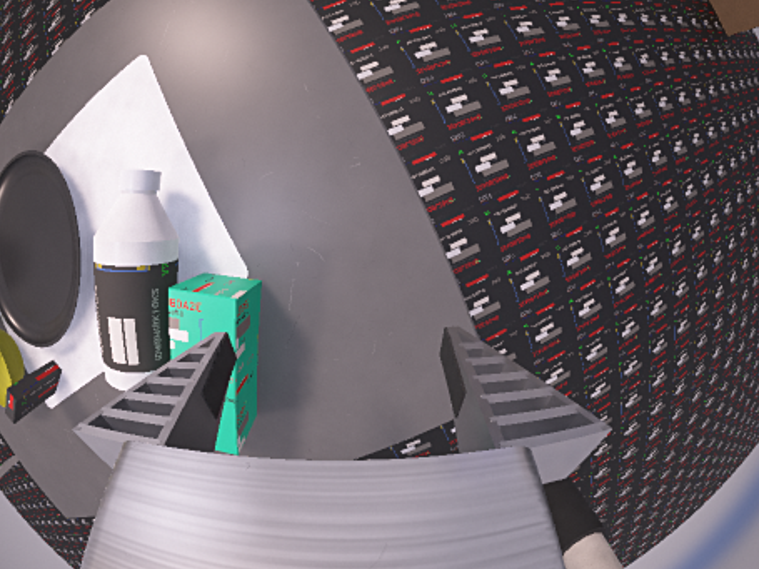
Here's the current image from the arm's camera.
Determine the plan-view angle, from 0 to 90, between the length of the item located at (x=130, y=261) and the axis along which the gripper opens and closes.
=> 80 degrees
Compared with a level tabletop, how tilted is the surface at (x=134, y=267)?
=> 36 degrees
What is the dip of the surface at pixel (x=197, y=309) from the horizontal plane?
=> 0 degrees
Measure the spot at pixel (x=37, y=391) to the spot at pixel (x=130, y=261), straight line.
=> 9 in
